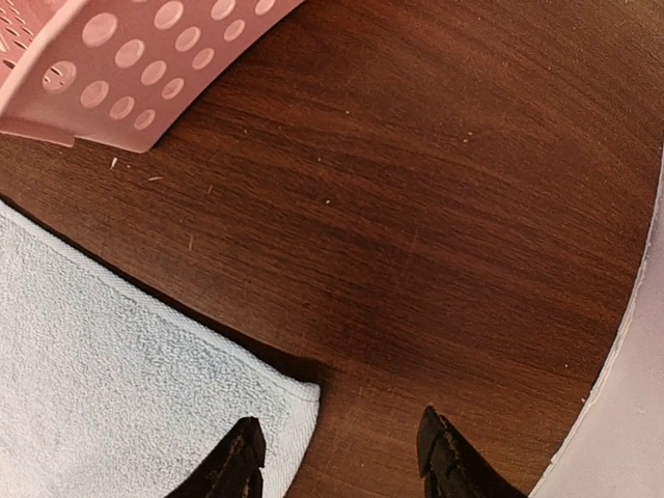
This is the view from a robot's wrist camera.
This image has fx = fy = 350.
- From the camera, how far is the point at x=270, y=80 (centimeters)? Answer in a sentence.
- The depth of the point at x=270, y=80 is 12.7 cm.
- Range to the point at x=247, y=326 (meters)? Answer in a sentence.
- Seen from the camera, the point at x=247, y=326 lies at a depth of 0.133 m.
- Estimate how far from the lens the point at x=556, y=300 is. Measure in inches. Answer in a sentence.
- The z-distance from the camera to the point at x=556, y=300 is 5.2 in.
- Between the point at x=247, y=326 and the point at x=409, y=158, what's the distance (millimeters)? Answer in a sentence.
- The 3D distance between the point at x=247, y=326 and the point at x=409, y=158 comes to 90 mm.
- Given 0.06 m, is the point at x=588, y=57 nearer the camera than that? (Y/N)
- N
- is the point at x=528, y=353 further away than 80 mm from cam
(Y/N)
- Y
